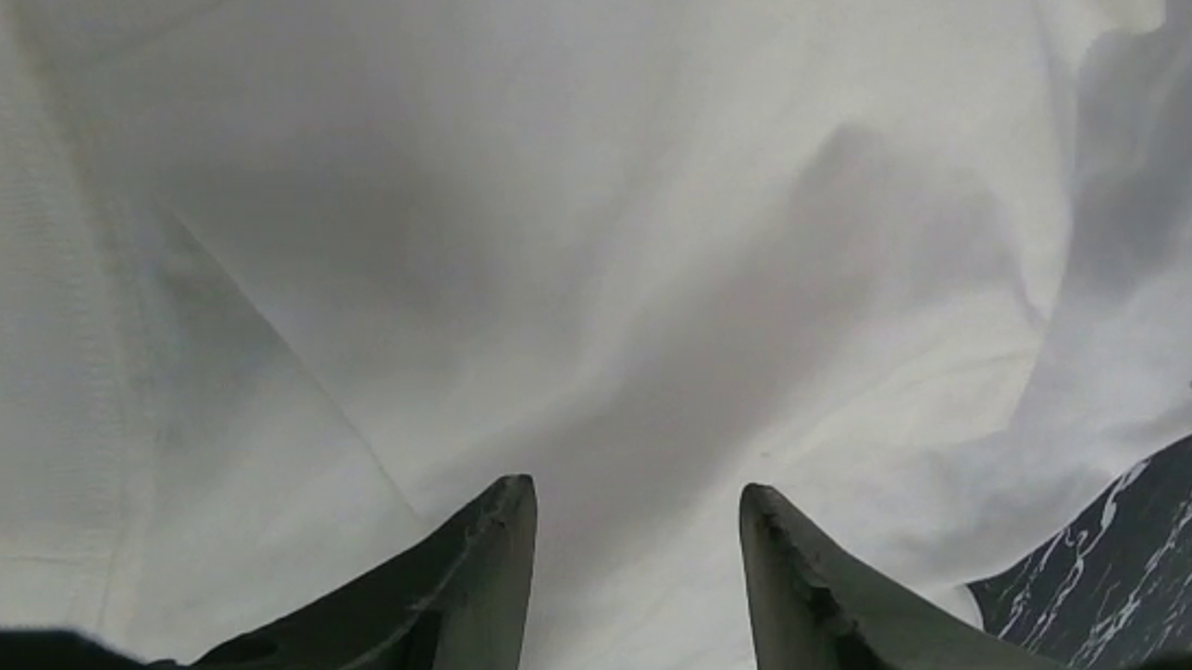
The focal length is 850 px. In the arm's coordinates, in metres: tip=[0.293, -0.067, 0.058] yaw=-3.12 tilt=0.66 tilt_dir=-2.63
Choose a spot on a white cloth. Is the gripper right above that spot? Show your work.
White cloth: at (864, 185)
Going straight down, the gripper lands at: (522, 386)
Gap right in the picture ≈ 0.094 m
Gap up in the picture ≈ 0.026 m
Picture right, in the arm's axes = (cos(yaw), sin(yaw)) = (cos(-3.12), sin(-3.12)) = (-1.000, -0.022)
Picture up, in the arm's axes = (-sin(yaw), cos(yaw)) = (0.022, -1.000)
Move = gap right × picture right + gap up × picture up = 0.094 × (-1.000, -0.022) + 0.026 × (0.022, -1.000) = (-0.093, -0.028) m
Goal = tip + move = (0.293, -0.067) + (-0.093, -0.028) = (0.200, -0.095) m
Length of the move = √((-0.093)² + (-0.028)²) = 0.097 m
Lined up (within 0.02 m)? 0.097 ≥ 0.02, so no
